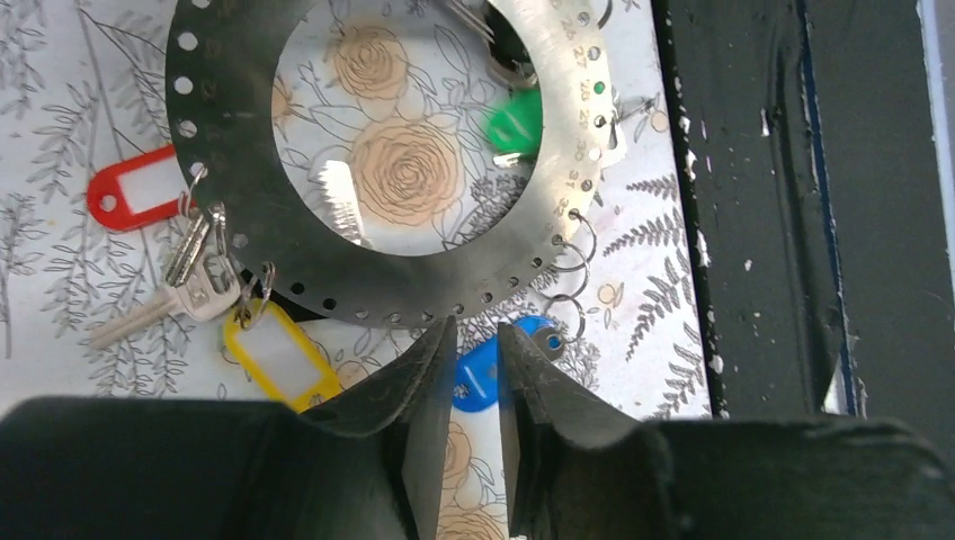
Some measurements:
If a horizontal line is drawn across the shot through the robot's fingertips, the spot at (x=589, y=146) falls above it.
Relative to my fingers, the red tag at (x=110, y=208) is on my left.
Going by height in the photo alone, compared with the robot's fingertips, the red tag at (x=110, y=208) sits higher.
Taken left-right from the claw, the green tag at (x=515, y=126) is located 1.5 centimeters right.
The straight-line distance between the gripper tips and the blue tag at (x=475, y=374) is 3.5 centimeters.
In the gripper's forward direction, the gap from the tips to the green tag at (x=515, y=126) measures 7.8 centimeters.
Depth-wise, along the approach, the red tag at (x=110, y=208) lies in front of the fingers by 3.8 centimeters.
